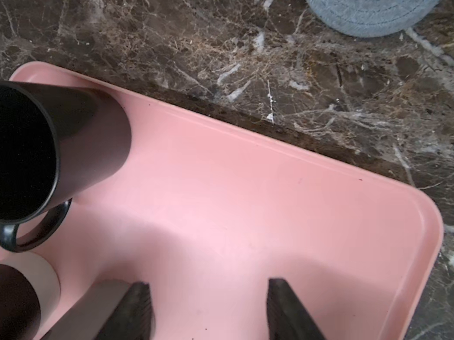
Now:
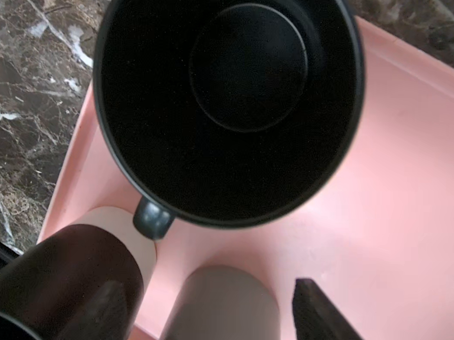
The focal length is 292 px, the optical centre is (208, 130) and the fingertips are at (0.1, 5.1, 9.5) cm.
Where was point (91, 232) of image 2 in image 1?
out of view
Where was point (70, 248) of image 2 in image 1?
out of view
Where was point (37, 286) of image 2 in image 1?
out of view
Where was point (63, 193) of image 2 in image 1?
out of view
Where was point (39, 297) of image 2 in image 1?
out of view
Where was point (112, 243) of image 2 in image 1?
[13, 276]
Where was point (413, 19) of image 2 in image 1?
[176, 86]
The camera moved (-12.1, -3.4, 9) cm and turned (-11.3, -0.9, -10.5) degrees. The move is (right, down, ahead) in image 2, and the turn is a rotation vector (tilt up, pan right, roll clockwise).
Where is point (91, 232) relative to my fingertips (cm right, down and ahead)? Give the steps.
Match in image 1: out of view, so can't triangulate
Depth ≈ 18.2 cm
Right of the camera ≈ -7.3 cm
Down from the camera ≈ 5.9 cm
From the fingertips = (right, down, depth) − fingertips = (-7.3, 5.9, 18.2) − (0.1, 5.1, 9.5) = (-7.4, 0.8, 8.7) cm
Between the fingers? no
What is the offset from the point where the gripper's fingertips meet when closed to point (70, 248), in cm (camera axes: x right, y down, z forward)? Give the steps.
Match in image 1: out of view, so can't triangulate
Depth ≈ 16.6 cm
Right of the camera ≈ -7.9 cm
Down from the camera ≈ 6.3 cm
From the fingertips = (right, down, depth) − fingertips = (-7.9, 6.3, 16.6) − (0.1, 5.1, 9.5) = (-8.0, 1.2, 7.1) cm
Between the fingers? no
